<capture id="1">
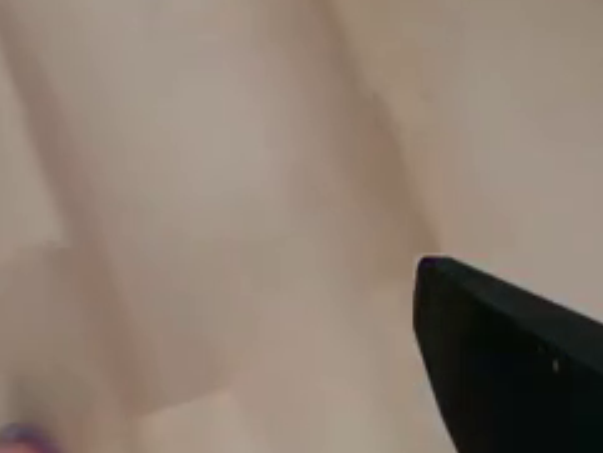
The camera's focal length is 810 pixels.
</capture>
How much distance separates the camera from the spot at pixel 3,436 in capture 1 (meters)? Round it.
I'd estimate 0.34 m.

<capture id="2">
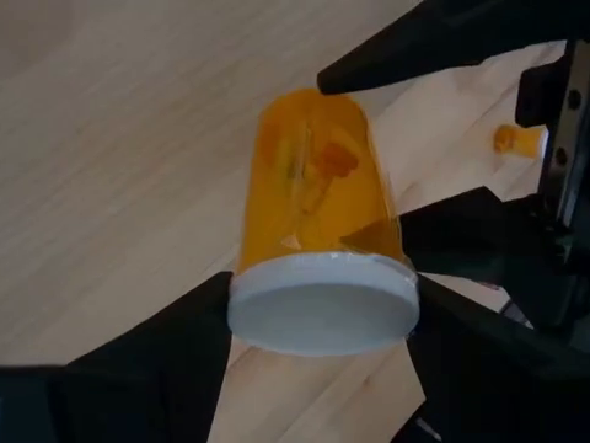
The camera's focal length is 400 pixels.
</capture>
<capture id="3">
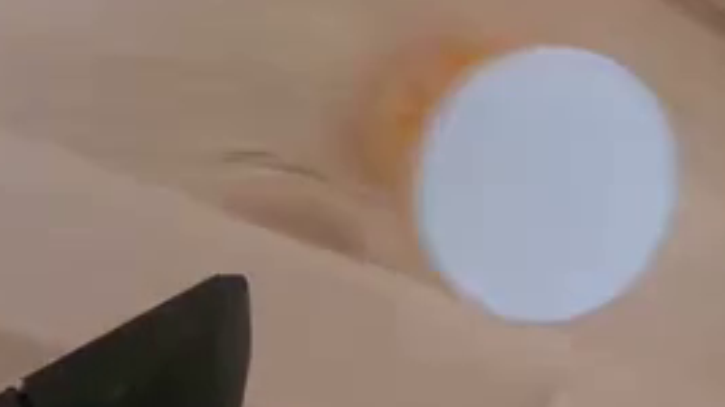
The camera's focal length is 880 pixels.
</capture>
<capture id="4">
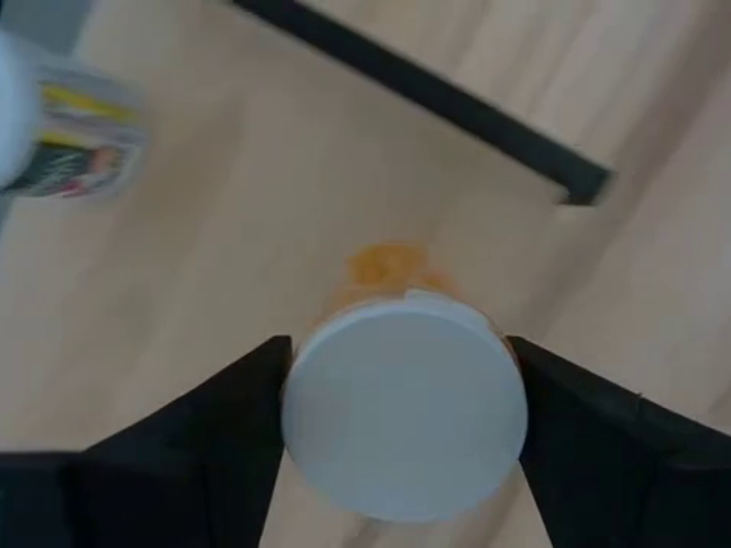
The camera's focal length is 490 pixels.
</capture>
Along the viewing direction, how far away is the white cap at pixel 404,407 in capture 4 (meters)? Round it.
I'd estimate 0.09 m.

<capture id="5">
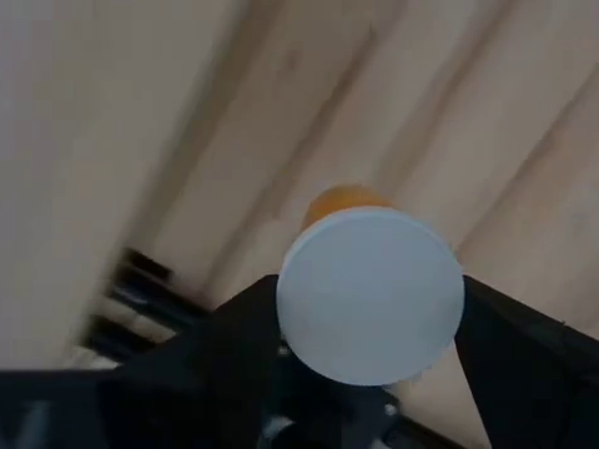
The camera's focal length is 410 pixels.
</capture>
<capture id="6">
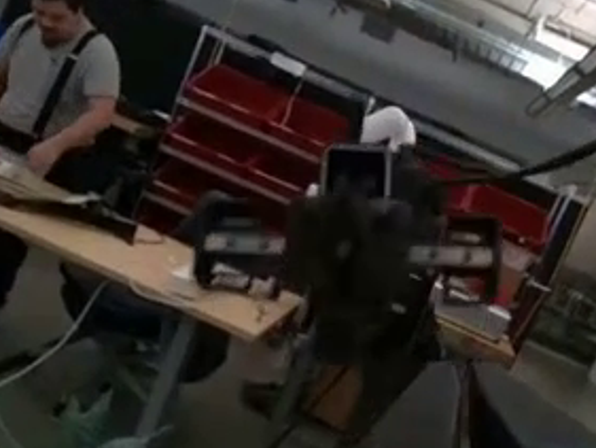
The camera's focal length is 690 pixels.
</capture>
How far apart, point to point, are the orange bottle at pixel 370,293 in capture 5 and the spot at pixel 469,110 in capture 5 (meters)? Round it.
0.24 m

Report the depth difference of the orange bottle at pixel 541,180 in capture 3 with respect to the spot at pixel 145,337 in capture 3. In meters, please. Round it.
Around 0.05 m, I think.

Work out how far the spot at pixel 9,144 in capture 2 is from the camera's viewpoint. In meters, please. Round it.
0.15 m.

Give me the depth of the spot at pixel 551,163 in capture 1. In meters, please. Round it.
Depth: 0.34 m.

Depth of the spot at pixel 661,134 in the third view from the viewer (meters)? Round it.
0.14 m from the camera.

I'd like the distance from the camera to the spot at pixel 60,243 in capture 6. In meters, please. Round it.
The depth is 2.31 m.

